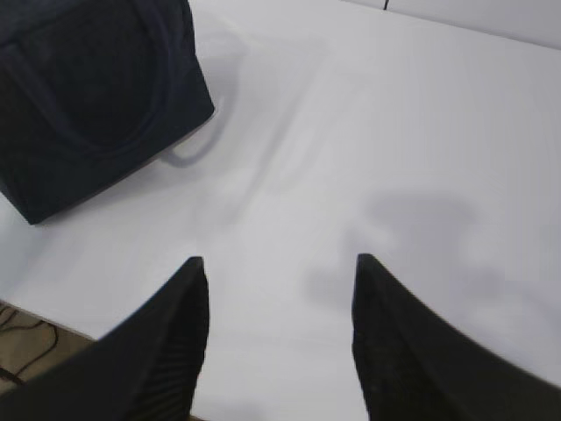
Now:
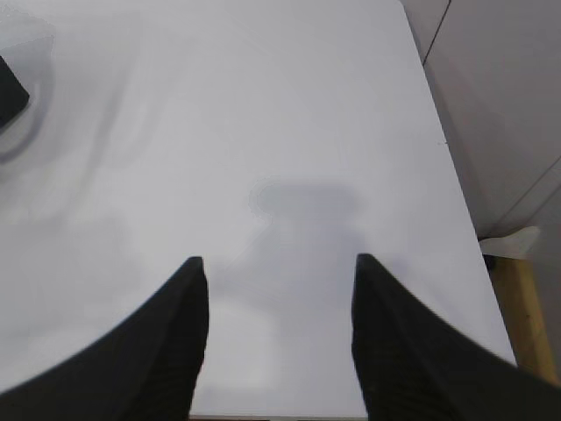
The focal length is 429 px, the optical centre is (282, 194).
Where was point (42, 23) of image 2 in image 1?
[237, 39]
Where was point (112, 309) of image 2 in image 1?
[245, 326]
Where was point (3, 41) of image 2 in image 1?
[203, 52]
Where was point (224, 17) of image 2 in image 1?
[403, 55]
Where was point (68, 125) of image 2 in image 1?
[241, 141]
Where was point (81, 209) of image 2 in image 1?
[237, 223]
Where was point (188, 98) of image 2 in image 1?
[351, 134]
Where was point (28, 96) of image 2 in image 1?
[213, 108]
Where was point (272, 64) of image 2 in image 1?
[443, 112]
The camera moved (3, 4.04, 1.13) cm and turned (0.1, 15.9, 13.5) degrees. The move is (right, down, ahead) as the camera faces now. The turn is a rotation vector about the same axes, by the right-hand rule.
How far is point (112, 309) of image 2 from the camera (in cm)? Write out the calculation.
Match in image 1: (245, 326)
Lens distortion: small
With the camera's turn undone = (245, 326) rotated by (-0.1, -15.9, -13.5) degrees = (155, 354)
Shift in y = 354 - 309 = 45 px
Pixels from centre = 354 - 194 = 160 px
Depth = (focal length · move down - pixels from centre · move ahead) / shift = (429 · 4.04 - 160 · 1.13) / 45 = (1733.16 - 180.8) / 45 = 1552.36 / 45 = 34.5 cm
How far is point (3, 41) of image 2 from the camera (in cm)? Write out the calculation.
Match in image 1: (203, 52)
Lens distortion: small
With the camera's turn undone = (203, 52) rotated by (-0.1, -15.9, -13.5) degrees = (35, 77)
Shift in y = 77 - 41 = 36 px
Pixels from centre = 77 - 194 = -117 px
Depth = (focal length · move down - pixels from centre · move ahead) / shift = (429 · 4.04 - (-117) · 1.13) / 36 = (1733.16 - (-132.21)) / 36 = 1865.37 / 36 = 51.8 cm
